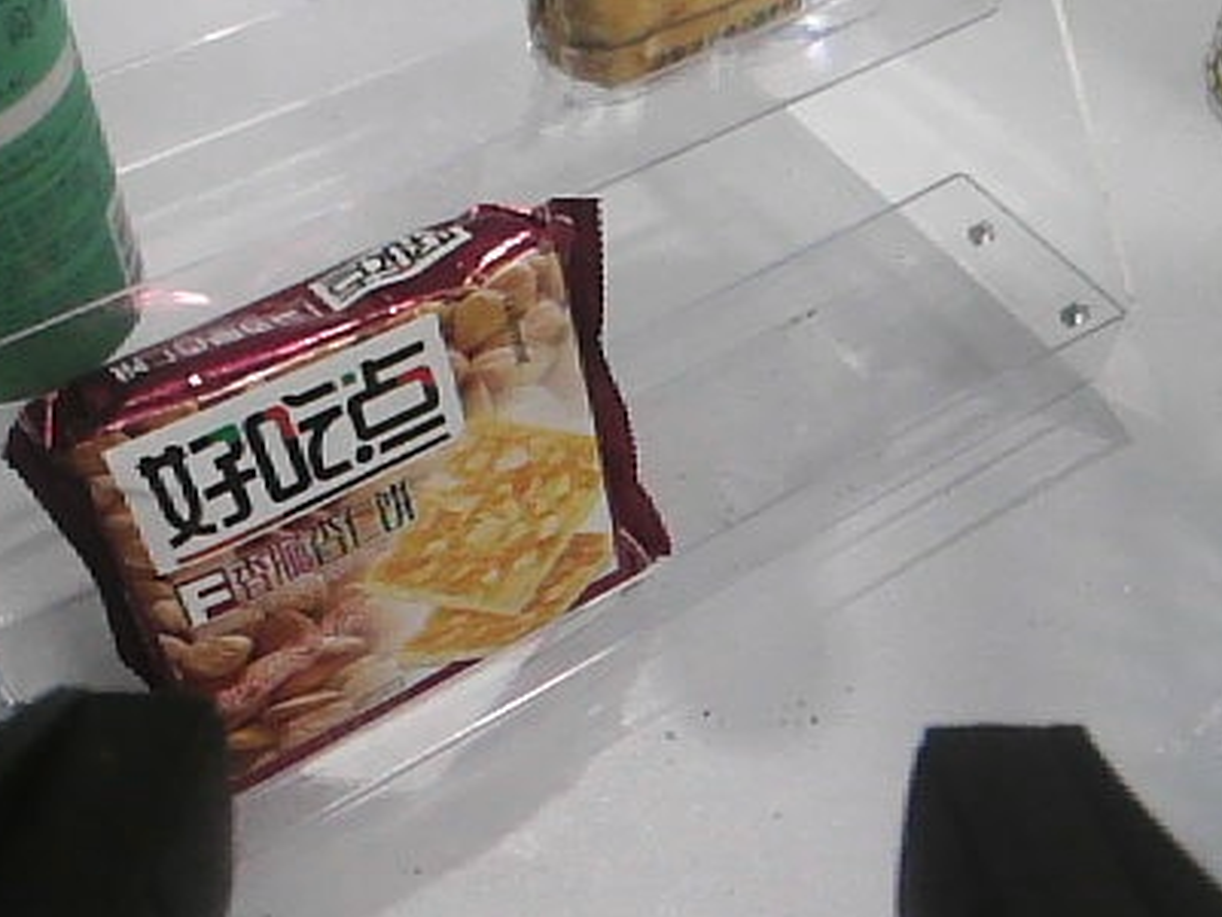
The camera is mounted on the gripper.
The red-brown snack packet seen at <339, 488> is approximately 13.5 centimeters in width.
Along the camera's viewing axis, the red-brown snack packet seen at <339, 488> is 35.0 centimeters out.
